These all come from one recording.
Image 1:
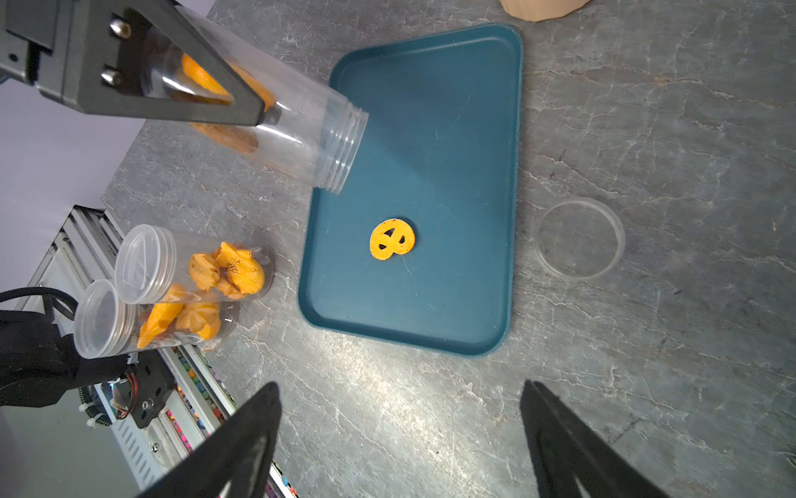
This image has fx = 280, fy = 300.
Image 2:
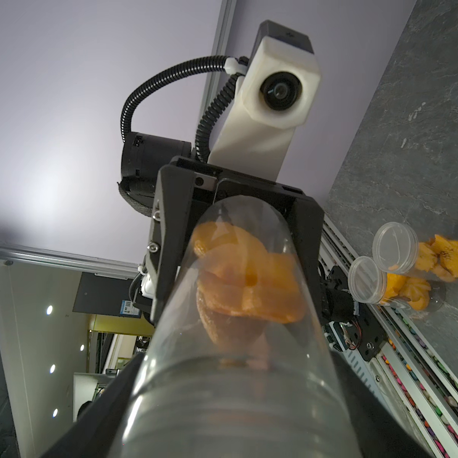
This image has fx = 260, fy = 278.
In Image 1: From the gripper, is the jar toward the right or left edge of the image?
Left

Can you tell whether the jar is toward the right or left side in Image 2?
Right

